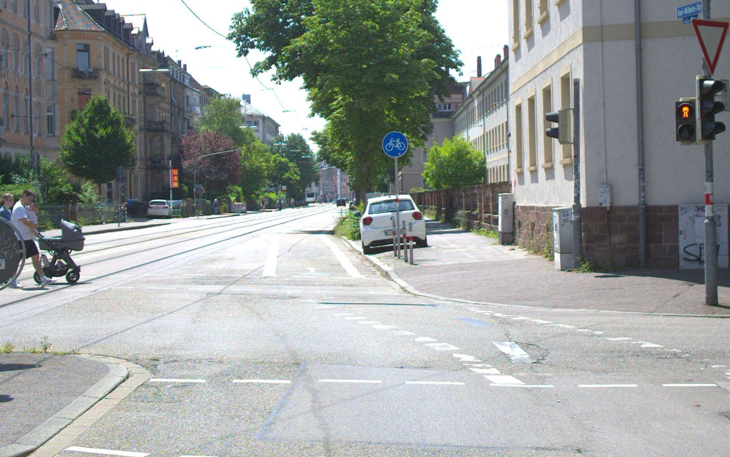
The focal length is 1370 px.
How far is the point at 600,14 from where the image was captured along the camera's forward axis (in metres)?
23.1

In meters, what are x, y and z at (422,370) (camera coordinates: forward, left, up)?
(12.11, -0.51, -1.24)

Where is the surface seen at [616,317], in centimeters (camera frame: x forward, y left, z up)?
(1773, -326, -114)

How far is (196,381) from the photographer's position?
1120 centimetres

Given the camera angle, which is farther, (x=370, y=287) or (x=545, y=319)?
(x=370, y=287)

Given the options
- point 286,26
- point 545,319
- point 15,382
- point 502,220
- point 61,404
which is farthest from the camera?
point 286,26

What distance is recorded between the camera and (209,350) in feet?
43.6

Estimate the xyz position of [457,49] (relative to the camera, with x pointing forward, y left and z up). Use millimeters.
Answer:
(62386, -4239, 8124)

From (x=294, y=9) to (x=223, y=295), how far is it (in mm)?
41057

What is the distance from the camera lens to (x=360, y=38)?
50.9 metres

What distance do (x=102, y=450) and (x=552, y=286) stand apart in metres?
14.3

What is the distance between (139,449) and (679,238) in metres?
15.9

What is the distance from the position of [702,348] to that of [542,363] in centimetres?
196

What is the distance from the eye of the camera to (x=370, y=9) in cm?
5397

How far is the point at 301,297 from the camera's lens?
817 inches

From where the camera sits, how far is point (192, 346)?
13.7m

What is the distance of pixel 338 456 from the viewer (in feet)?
26.6

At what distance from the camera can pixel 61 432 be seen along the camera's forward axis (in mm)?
8853

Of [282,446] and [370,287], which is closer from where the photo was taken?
[282,446]

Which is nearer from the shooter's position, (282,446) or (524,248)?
(282,446)

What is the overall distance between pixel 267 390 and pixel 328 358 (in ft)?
6.61

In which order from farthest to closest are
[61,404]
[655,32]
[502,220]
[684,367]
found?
[502,220] > [655,32] > [684,367] > [61,404]

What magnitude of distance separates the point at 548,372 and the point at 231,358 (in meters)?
2.91
